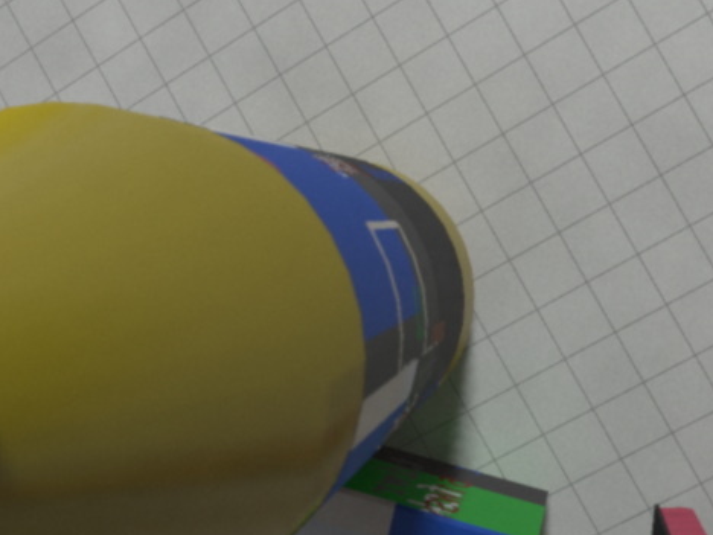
The estimated depth of the bottle @ <99, 368> from the camera is 8.1 cm.
The estimated depth of the point at <238, 0> from the camera is 21.7 cm.
The estimated depth of the point at <476, 28> from the camera is 20.4 cm.
The estimated depth of the point at <706, 415> from the camera is 19.7 cm.
The estimated depth of the point at <564, 73> from the camera is 20.0 cm.
The estimated depth of the point at <372, 49> from the camera is 21.0 cm.
Of the point at <406, 162> and the point at <46, 112>, the more distant from the viewpoint is the point at <406, 162>.
